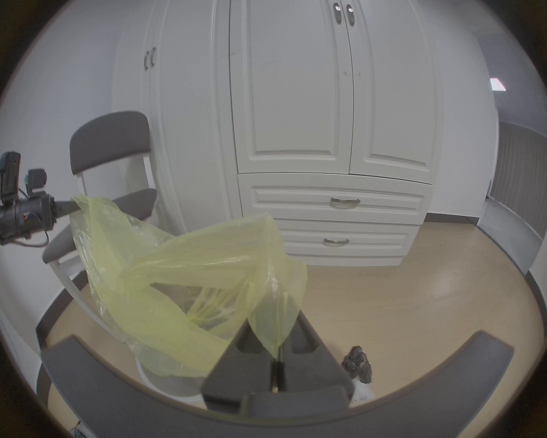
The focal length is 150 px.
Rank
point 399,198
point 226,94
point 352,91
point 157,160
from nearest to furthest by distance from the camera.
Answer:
point 352,91
point 226,94
point 399,198
point 157,160

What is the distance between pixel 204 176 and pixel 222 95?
31.5 centimetres

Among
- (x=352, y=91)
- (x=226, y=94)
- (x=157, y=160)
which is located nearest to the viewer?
(x=352, y=91)

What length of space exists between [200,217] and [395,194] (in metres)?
0.83

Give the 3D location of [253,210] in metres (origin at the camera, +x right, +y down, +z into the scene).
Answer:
(-0.077, -0.036, 0.590)

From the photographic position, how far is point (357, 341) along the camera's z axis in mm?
360

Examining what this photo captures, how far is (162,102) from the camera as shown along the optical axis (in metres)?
0.42

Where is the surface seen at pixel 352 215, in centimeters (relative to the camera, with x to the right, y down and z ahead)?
(30.2, -1.6, 52.6)

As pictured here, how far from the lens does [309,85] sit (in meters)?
0.35

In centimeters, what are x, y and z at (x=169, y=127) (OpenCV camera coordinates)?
(-43.1, -37.9, 47.1)

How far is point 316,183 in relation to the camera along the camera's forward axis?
0.50 m

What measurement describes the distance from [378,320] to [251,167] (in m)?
0.73

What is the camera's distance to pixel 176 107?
42.9cm

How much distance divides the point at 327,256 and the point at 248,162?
1.721ft

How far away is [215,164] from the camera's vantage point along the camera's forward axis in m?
0.53

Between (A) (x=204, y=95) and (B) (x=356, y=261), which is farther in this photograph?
(B) (x=356, y=261)

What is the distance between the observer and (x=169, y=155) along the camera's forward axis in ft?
1.74

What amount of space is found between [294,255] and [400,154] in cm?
60.0

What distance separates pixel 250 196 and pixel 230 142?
212mm

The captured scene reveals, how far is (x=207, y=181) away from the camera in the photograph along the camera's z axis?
0.56 meters

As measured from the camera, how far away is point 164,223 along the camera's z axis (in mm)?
623

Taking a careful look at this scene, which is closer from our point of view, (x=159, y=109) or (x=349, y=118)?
(x=349, y=118)

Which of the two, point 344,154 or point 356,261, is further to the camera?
point 356,261
